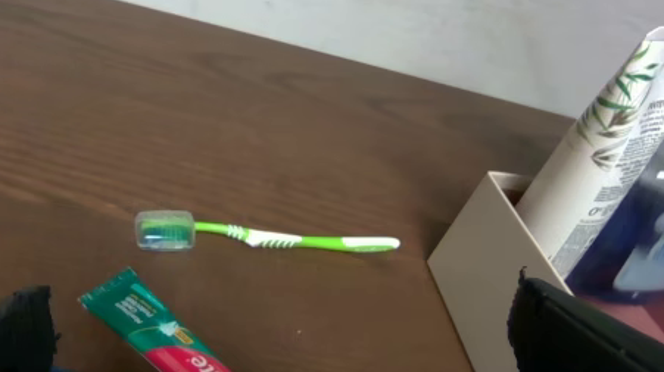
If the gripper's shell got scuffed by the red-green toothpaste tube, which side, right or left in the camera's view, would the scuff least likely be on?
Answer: right
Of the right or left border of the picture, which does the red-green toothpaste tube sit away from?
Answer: right
